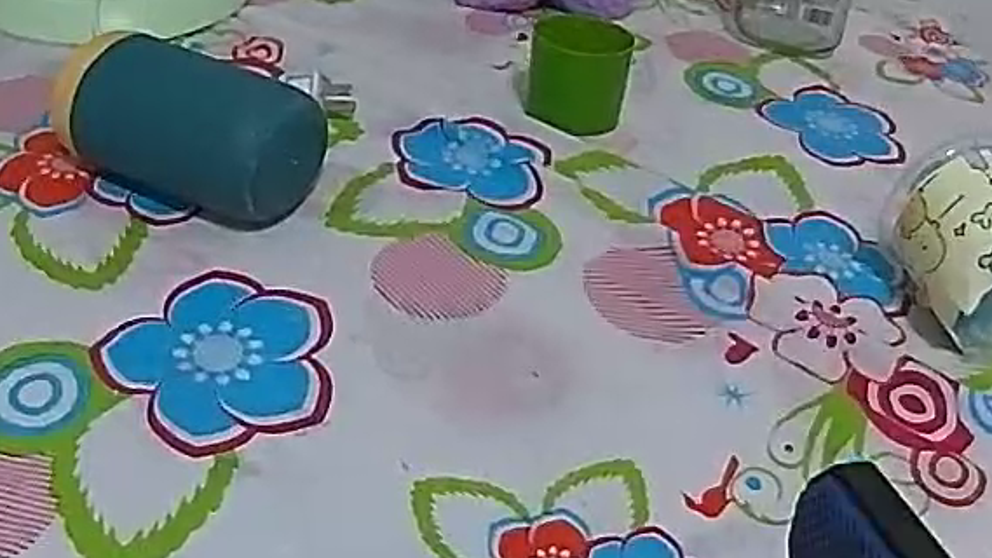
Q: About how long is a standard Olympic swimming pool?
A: 50 metres
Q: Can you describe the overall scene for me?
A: Several household items are spread out on a table with a colourful covering. A teal cylinder lies on its side at the left, a green cup stands near the top, and clear containers are partly in view at the top and right. Part of a dark object shows at the bottom right.
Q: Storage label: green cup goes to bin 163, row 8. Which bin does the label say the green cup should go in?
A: Bin 163
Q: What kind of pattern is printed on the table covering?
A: Bright flowers, leaves and circles
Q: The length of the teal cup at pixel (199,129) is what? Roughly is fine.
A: A ruler laid along the teal cup at pixel (199,129) would read about 12 centimeters.
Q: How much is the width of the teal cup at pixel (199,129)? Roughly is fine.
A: The teal cup at pixel (199,129) measures 7 centimeters across.
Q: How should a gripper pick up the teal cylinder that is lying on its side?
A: Grip it across its rounded sides and lift slowly so it doesn't roll away.
